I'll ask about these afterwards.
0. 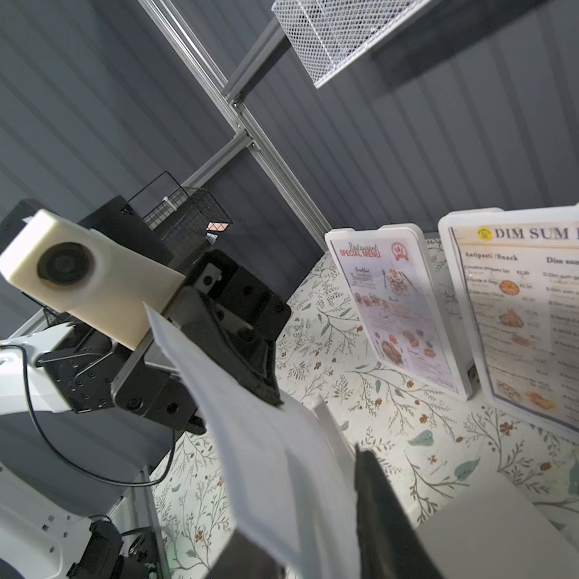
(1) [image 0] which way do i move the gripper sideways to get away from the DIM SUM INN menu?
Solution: left
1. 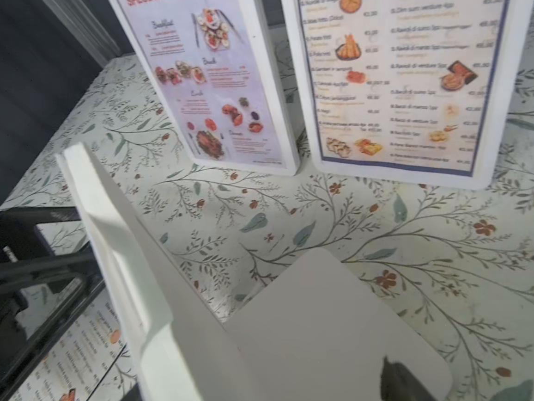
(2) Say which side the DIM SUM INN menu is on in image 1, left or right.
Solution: right
